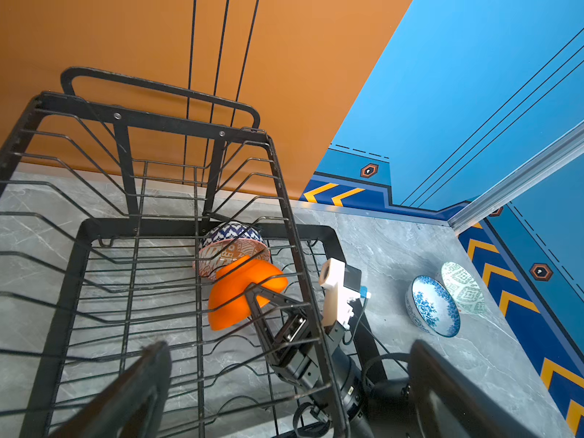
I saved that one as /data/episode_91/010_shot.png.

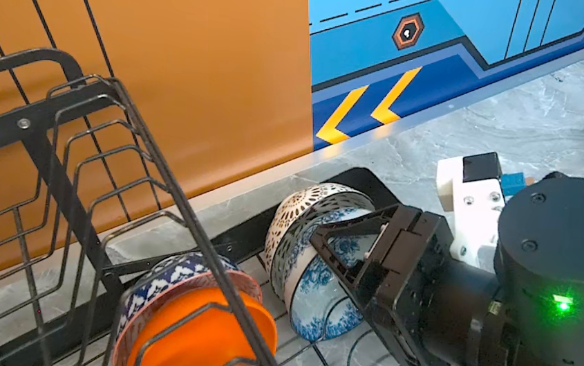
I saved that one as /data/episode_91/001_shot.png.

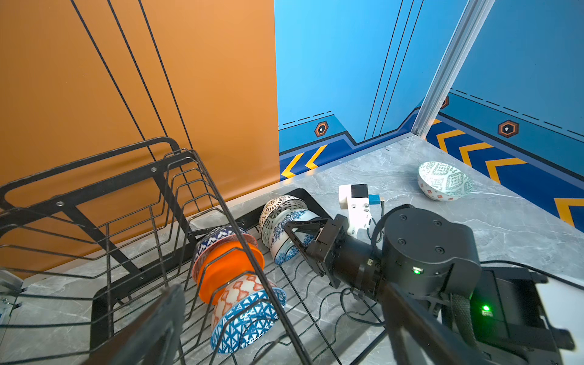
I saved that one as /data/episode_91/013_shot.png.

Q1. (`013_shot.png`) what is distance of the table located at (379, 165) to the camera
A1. Roughly 64.0 cm.

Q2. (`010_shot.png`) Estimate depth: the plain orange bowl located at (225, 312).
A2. Roughly 28.7 cm.

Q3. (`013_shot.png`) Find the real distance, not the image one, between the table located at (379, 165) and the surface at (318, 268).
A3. Roughly 47.2 cm.

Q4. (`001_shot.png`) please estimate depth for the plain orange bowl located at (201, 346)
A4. Roughly 32.9 cm.

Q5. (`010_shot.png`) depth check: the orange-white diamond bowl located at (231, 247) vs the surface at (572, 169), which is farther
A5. The surface at (572, 169).

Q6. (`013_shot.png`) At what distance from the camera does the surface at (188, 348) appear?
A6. Roughly 32.9 cm.

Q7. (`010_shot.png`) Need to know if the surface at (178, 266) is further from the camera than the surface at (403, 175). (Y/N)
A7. N.

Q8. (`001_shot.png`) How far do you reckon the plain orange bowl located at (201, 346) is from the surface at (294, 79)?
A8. Roughly 30.1 cm.

